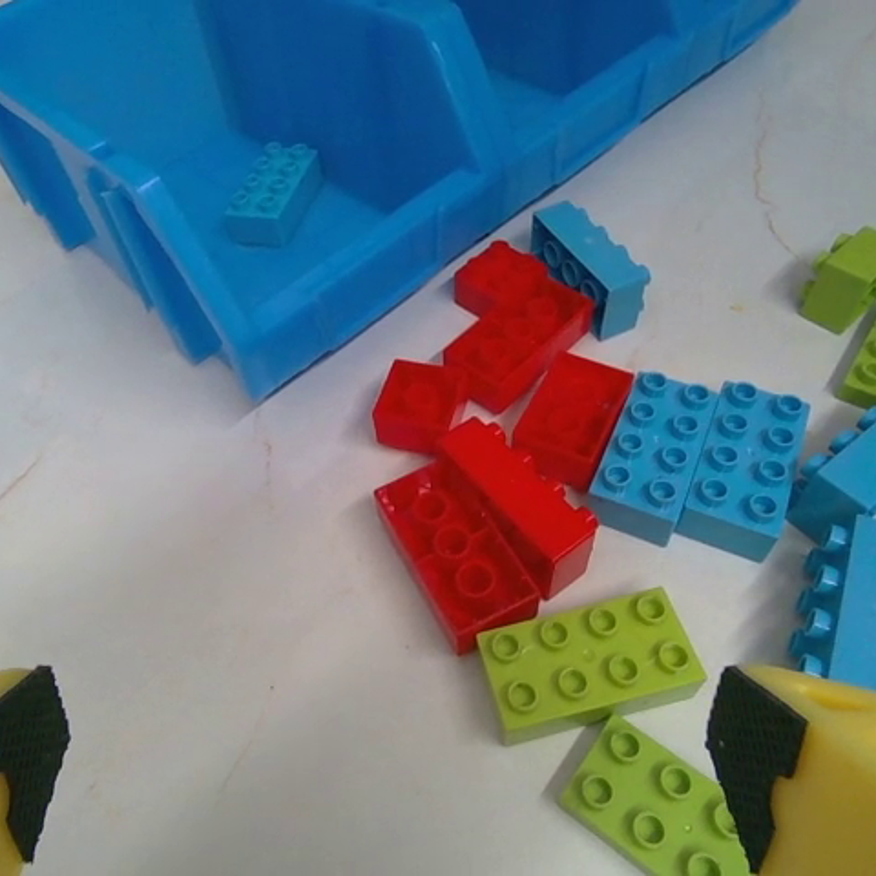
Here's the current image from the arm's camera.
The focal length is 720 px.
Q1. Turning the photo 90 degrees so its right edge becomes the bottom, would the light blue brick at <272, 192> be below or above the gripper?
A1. above

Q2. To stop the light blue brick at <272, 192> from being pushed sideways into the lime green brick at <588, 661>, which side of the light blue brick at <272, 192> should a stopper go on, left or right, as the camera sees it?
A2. right

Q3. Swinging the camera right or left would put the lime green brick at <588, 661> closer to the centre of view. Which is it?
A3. right

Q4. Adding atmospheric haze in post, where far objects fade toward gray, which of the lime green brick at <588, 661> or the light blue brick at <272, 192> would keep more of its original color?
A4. the lime green brick

